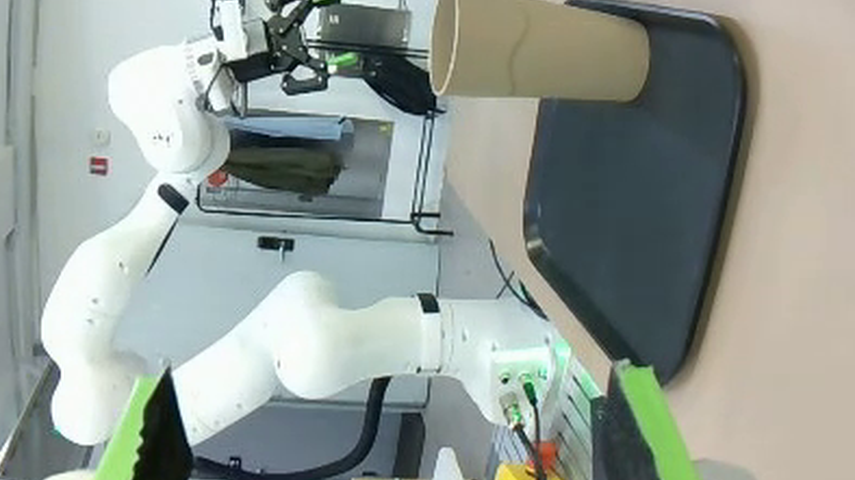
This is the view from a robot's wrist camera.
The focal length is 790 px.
Give me the width of the brown-tan cup seen at (500, 44), please. Answer: About 3 inches
What is the distance between the camera and the brown-tan cup seen at (500, 44)? Answer: About 21 inches
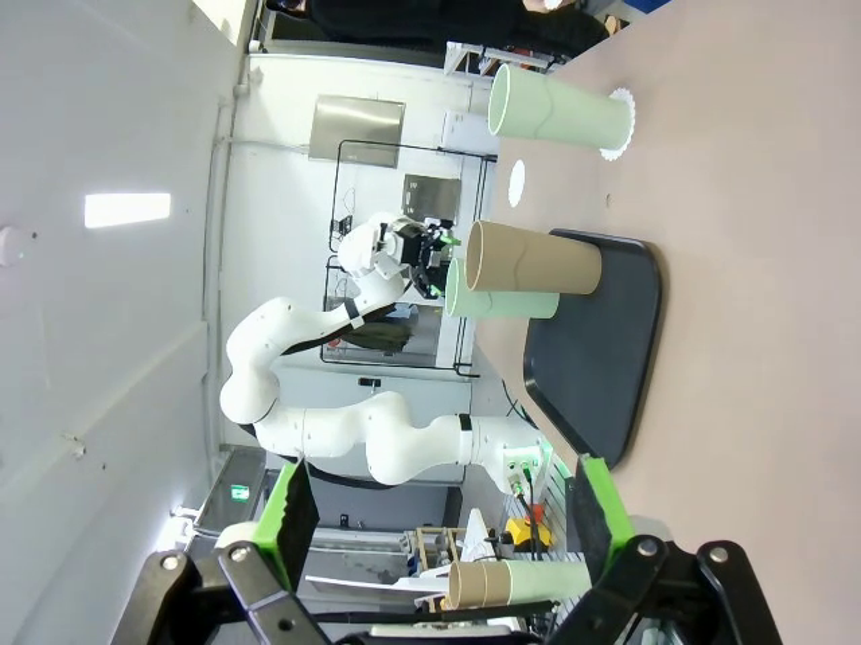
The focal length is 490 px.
Give me the width of the brown cup seen at (509, 258), please. Answer: About 3 inches
What is the distance between the camera and the brown cup seen at (509, 258)? Answer: About 21 inches
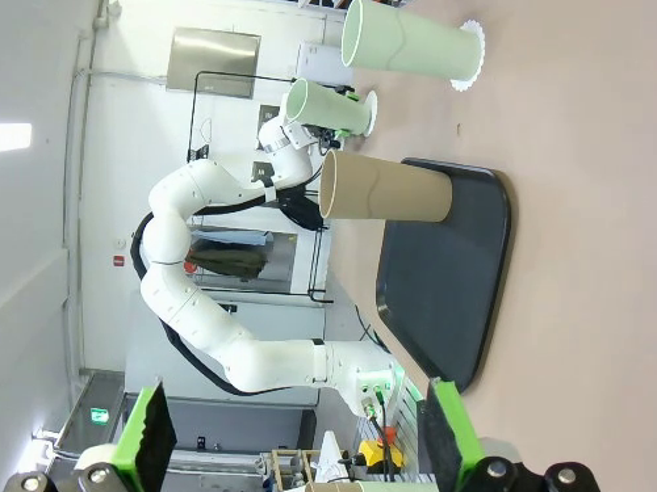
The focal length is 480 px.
What is the distance between the camera and the mint cup seen at (385, 38)? Answer: About 19 inches
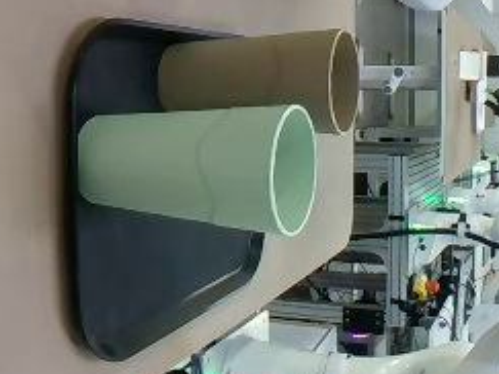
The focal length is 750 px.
What is the distance between the camera and the black tray? Answer: About 24 inches
